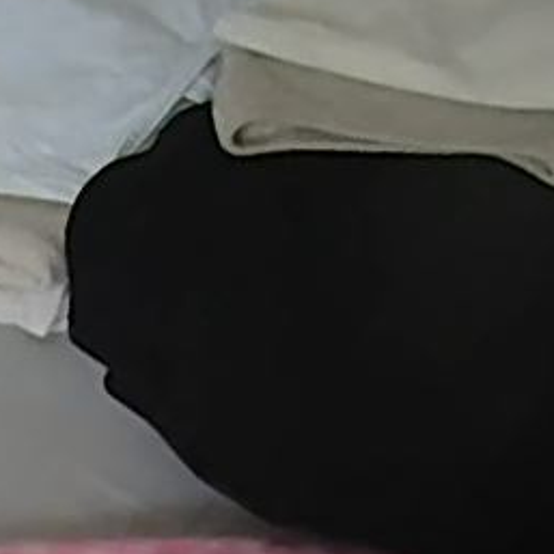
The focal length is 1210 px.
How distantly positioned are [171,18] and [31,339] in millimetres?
190

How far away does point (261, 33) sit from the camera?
20.44 inches

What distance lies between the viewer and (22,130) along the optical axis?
23.87 inches

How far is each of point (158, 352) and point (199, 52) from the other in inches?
7.67

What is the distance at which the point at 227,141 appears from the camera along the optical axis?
1.622 feet

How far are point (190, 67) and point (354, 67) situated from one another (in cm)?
14.8

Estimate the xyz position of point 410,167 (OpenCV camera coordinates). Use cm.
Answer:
(5.3, -4.4, 48.5)

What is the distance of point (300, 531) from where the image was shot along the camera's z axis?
19.86 inches

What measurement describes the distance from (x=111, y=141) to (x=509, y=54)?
0.214 m

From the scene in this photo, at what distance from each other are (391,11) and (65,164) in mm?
181

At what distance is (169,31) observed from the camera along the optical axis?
0.643m

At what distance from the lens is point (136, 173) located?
504mm

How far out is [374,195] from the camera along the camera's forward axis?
0.494 meters

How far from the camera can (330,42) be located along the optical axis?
0.505 m

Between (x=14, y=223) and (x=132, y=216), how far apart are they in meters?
0.109

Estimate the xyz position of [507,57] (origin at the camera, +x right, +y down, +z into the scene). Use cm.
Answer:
(9.0, -8.6, 47.9)

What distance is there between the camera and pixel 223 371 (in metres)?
0.507

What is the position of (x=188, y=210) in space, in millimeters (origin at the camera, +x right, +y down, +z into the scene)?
(-36, -28, 498)
